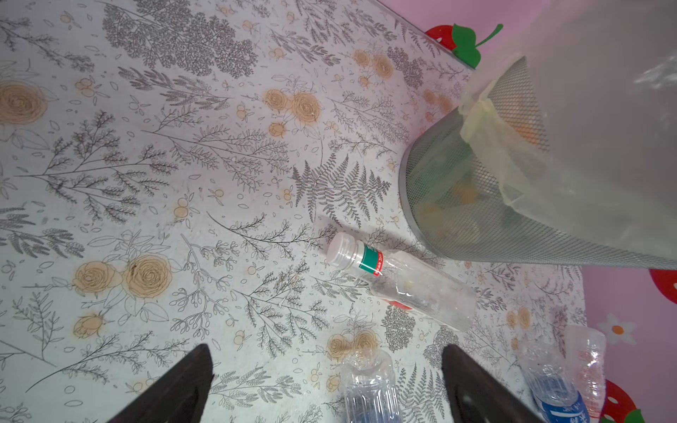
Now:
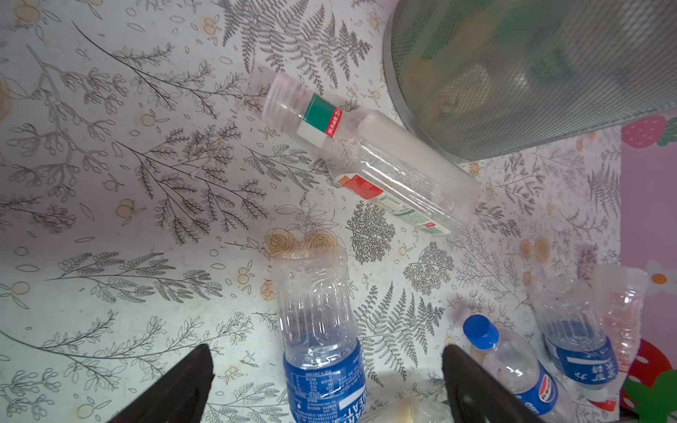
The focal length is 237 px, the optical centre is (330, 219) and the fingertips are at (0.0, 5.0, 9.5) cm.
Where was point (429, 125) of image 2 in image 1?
[435, 240]
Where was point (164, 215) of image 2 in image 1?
[263, 338]
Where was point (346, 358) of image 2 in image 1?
out of view
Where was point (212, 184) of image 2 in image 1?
[292, 309]
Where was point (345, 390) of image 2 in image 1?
out of view
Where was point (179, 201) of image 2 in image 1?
[272, 325]
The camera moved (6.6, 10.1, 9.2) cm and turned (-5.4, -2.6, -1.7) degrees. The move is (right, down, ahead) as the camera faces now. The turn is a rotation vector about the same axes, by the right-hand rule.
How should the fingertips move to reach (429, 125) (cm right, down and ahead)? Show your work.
Match in image 1: (435, 240)
Lens distortion: small
Without the rotation = (435, 240) rotated by (5.4, 2.6, 1.7) degrees = (447, 221)
Parallax in y = 221 - 125 = 96 px
Pixels from centre = 221 - 219 = 2 px
Depth = (focal length × move down - pixels from centre × move ahead) / parallax = (237 × 10.1 - 2 × 9.2) / 96 = (2393.7 - 18.4) / 96 = 2375.3 / 96 = 24.7 cm
Right of the camera ≈ 10.3 cm
Down from the camera ≈ -9.2 cm
From the fingertips = (right, down, depth) - fingertips = (10.3, -9.2, 24.7) - (0.0, 5.0, 9.5) = (10.3, -14.2, 15.2) cm
Would closing now pinch that exact spot? no
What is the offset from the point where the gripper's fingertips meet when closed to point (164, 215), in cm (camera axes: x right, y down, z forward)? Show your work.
Match in image 1: (263, 338)
Lens distortion: small
Without the rotation = (263, 338) rotated by (5.4, 2.6, 1.7) degrees = (274, 308)
Parallax in x = 274 - 164 = 110 px
Pixels from centre = 274 - 330 = -56 px
Depth = (focal length × move right - pixels from centre × move ahead) / parallax = (237 × 6.6 - (-56) × 9.2) / 110 = (1564.2 - (-515.2)) / 110 = 2079.4 / 110 = 18.9 cm
Right of the camera = (x - centre x) × depth / focal length = (164 - 330) × 18.9 / 237 = -13.2 cm
Down from the camera = (y - centre y) × depth / focal length = (215 - 219) × 18.9 / 237 = -0.3 cm
From the fingertips = (right, down, depth) - fingertips = (-13.2, -0.3, 18.9) - (0.0, 5.0, 9.5) = (-13.2, -5.3, 9.4) cm
Would closing now pinch that exact spot? no
